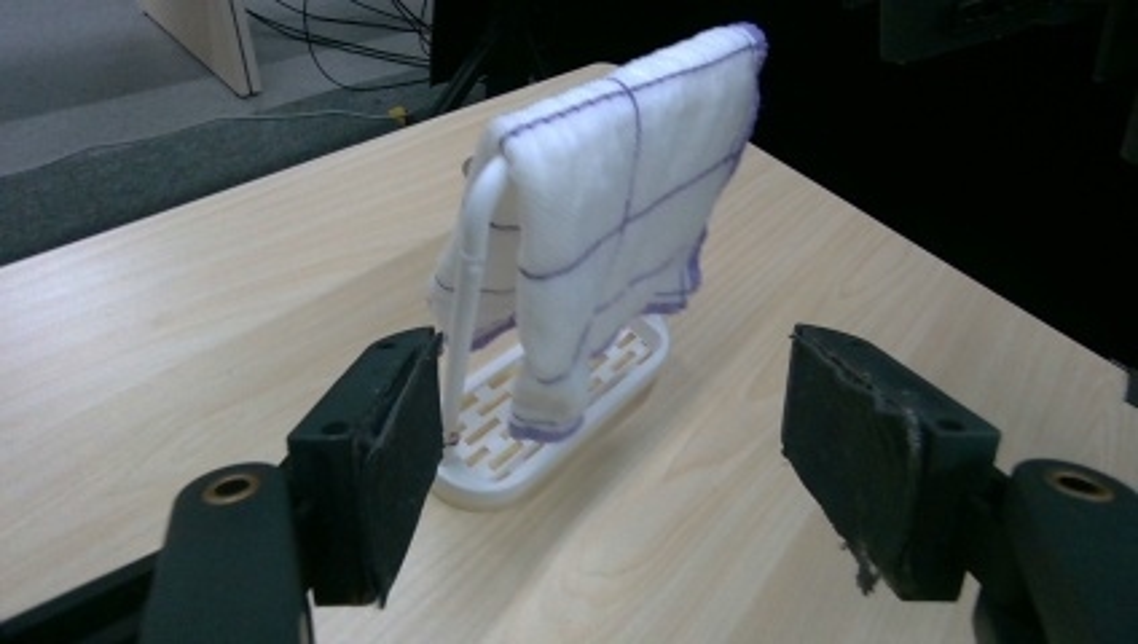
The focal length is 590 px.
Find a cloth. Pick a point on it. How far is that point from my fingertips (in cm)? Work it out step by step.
Where the fingertips would meet: pixel (618, 361), depth ≈ 11.4 cm
Cloth: pixel (621, 151), depth ≈ 17.4 cm
Forward = object depth − fingertip depth = 17.4 − 11.4 = 6.0 cm
Right of the fingertips ≈ 0.6 cm
Down from the fingertips ≈ -5.9 cm
Distance = √(forward² + right² + down²) = √(6.0² + 0.6² + (-5.9)²) = 8.4 cm
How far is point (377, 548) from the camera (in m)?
0.07
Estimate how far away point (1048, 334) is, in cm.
46.8
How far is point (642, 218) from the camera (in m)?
0.21
